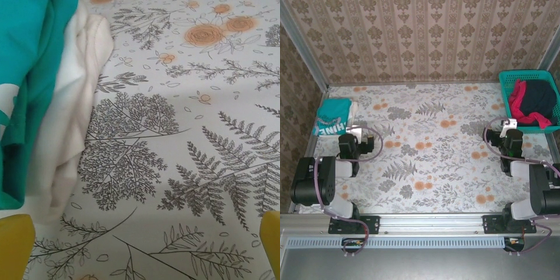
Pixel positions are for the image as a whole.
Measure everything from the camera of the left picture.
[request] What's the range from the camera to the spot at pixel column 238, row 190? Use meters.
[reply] 0.142 m
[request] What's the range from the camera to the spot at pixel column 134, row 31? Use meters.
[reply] 0.267 m
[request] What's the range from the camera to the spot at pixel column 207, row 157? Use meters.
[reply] 0.158 m
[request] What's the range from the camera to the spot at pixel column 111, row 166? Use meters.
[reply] 0.167 m
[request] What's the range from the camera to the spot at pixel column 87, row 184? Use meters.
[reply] 0.162 m
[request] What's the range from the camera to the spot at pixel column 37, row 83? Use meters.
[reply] 0.149 m
